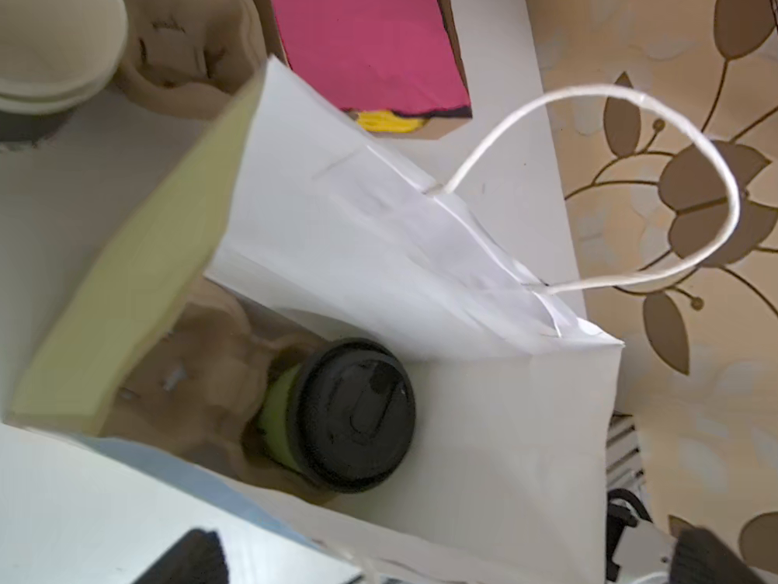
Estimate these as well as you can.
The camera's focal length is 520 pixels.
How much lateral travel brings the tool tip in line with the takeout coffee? left: 6.0 cm
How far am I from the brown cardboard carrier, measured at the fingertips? 31.0 cm
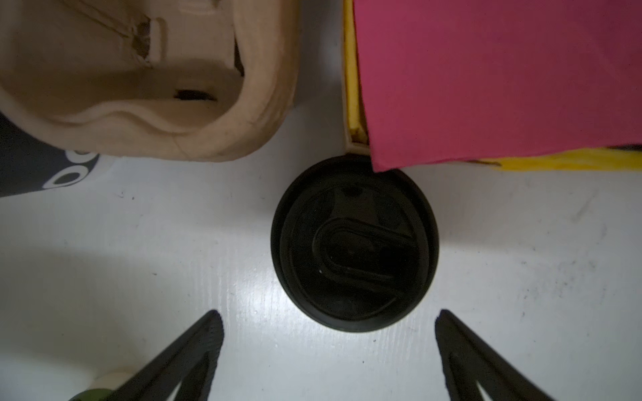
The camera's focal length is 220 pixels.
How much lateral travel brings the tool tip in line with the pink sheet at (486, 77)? right: 6.0 cm
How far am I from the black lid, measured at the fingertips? 3.6 cm
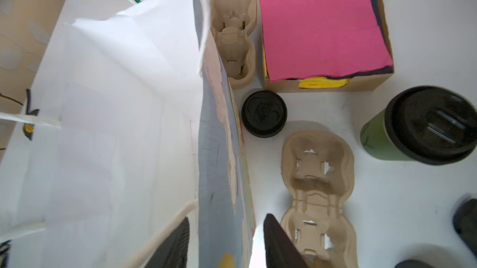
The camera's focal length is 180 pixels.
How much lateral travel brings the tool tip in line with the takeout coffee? right: 22.2 cm
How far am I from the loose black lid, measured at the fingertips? 26.5 cm
